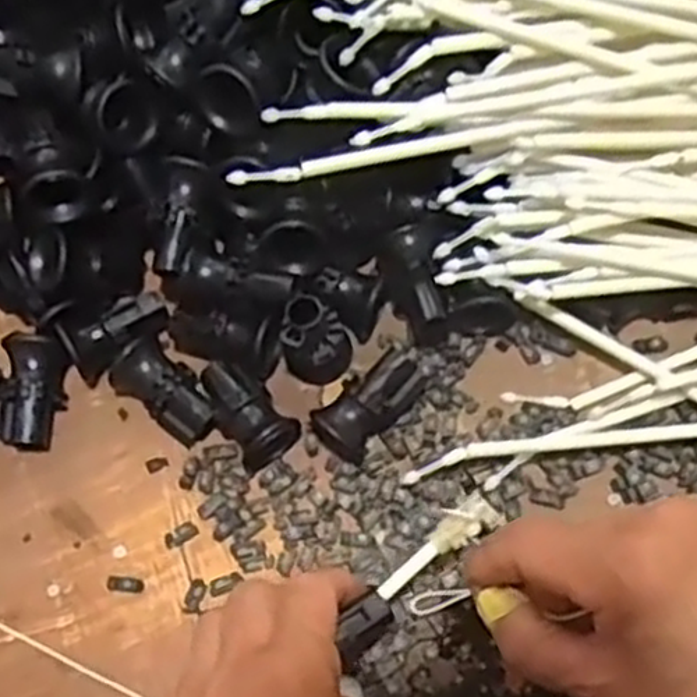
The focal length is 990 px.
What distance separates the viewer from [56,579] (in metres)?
0.417

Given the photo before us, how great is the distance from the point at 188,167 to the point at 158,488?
13.6 cm

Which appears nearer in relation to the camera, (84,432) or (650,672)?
(650,672)

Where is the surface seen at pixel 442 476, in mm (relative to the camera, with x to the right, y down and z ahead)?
(40, 55, 420)

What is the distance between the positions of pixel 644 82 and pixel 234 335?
194mm

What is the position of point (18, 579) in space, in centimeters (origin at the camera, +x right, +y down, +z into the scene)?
(-14.1, 9.9, 41.7)

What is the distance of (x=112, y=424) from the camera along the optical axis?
0.443 m

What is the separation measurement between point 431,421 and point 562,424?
0.057 metres

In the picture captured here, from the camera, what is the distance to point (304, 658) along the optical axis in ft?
1.031

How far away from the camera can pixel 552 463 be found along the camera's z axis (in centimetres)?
42.3

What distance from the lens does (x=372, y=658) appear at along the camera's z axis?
39.3cm

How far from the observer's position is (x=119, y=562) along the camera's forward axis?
41.8 centimetres

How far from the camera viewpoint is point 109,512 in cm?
42.7

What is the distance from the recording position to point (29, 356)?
1.421 feet

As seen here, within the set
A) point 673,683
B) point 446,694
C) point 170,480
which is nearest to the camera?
point 673,683

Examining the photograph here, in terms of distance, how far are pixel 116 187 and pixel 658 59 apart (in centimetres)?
23.2

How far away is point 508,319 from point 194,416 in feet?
0.465

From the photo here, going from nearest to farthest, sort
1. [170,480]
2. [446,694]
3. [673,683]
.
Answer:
[673,683] → [446,694] → [170,480]

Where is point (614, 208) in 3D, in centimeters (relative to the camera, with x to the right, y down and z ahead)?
(10.6, -5.5, 40.4)

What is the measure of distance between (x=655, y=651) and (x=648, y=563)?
0.027 m

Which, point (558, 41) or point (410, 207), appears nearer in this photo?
point (558, 41)

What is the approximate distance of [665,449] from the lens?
1.373 feet
